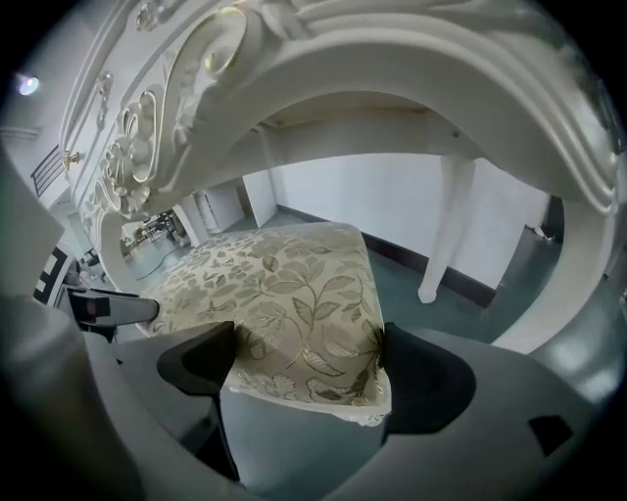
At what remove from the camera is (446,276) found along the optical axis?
546 mm

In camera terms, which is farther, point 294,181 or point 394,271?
point 294,181

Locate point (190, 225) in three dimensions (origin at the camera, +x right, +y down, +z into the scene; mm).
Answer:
(-507, -96, 511)

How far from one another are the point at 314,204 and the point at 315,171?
0.284m

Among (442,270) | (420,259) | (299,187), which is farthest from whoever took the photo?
(299,187)

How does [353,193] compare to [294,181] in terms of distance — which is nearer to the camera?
[353,193]

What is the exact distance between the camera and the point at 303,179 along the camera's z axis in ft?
4.252

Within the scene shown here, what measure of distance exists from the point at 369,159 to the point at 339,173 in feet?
0.848

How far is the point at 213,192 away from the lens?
1579 mm

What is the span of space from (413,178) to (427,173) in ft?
0.221

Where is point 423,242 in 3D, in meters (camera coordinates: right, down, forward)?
(0.533, -0.032, 0.624)

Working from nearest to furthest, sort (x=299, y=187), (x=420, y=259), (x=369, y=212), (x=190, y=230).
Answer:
(x=190, y=230)
(x=420, y=259)
(x=369, y=212)
(x=299, y=187)

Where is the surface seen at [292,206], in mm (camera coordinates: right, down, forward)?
(-241, -486, 1680)

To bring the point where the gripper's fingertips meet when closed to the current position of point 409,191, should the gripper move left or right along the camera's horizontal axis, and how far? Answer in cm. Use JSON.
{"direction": "right", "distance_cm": 45.5}

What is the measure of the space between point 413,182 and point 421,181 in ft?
0.124

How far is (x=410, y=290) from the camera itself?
0.602 m

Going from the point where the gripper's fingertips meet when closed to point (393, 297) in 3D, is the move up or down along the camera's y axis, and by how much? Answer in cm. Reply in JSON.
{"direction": "down", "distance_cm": 16.3}

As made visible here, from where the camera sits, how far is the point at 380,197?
2.450 feet

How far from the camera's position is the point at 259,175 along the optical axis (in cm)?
161.6

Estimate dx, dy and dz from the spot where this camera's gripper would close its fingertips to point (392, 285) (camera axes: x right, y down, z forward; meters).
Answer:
(0.384, 0.121, 0.546)

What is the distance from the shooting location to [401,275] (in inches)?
27.06

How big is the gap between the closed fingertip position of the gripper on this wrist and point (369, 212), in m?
0.864

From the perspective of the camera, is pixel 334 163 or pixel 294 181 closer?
pixel 334 163

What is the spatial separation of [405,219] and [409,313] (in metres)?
0.444

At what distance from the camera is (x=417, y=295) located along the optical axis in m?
0.570

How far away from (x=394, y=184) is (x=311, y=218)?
893 millimetres

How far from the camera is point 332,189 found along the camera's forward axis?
104.4 cm
